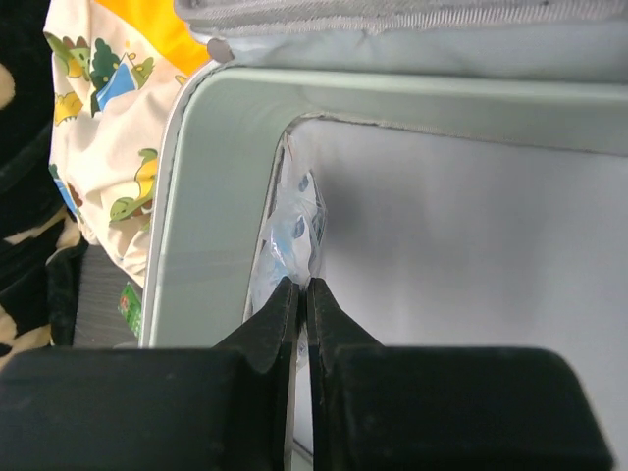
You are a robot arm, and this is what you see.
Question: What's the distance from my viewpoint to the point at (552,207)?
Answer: It's about 15.4 cm away.

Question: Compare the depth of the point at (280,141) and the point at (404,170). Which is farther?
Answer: The point at (280,141) is deeper.

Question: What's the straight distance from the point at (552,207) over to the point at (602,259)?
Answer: 2.6 cm

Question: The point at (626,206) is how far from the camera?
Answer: Its depth is about 13.9 cm.

